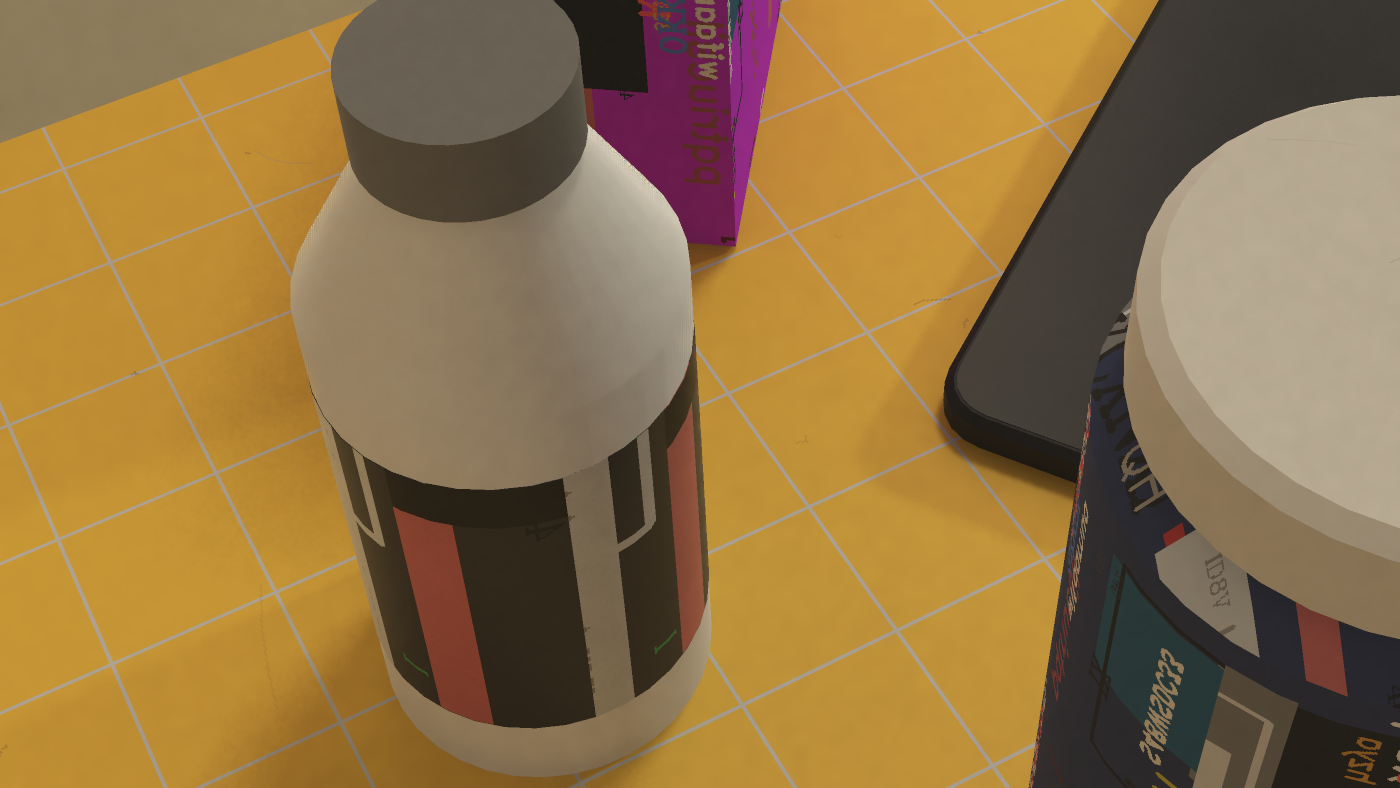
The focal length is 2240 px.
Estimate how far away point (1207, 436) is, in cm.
19.9
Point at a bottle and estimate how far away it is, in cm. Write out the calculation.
Position in the image: (507, 391)
Opposite edges: (313, 397), (697, 374)
Apparent span = sqrt((697 - 313)^2 + (397 - 374)^2) = 385 px
True span ≈ 5.2 cm
Distance = focal length * true span / apparent span = 2240 * 5.2 / 385 = 30.3 cm
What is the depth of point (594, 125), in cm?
39.9
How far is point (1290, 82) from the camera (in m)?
0.430
